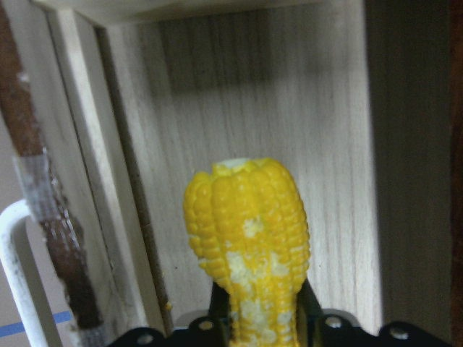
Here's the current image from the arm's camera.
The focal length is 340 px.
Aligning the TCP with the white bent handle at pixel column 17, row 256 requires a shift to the left.
